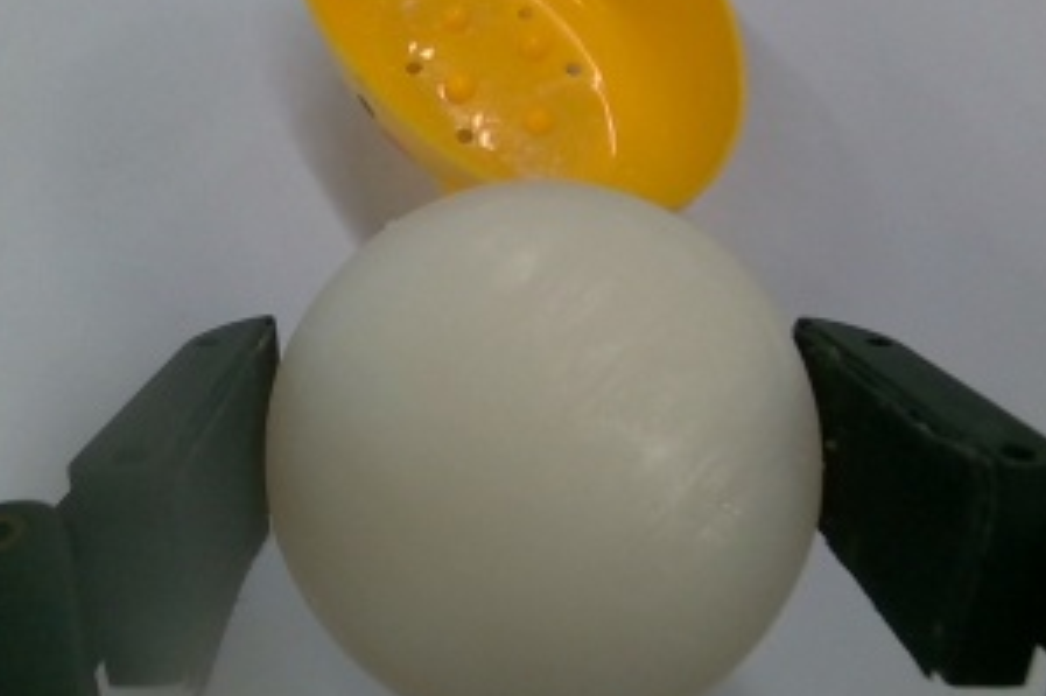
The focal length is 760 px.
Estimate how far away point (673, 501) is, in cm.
7.3
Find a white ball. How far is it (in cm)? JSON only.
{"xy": [543, 424], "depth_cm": 7.4}
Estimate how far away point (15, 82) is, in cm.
22.3
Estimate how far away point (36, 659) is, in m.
0.05
